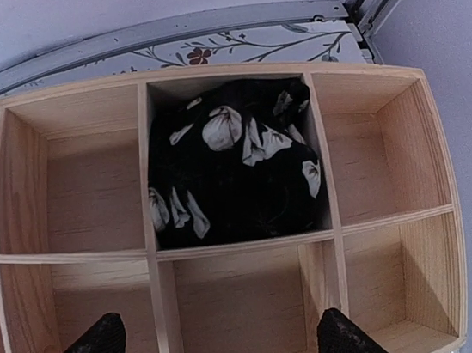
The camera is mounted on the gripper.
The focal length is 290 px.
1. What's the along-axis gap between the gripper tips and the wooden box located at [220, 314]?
roughly 0.042 m
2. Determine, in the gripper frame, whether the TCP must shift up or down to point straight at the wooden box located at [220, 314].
down
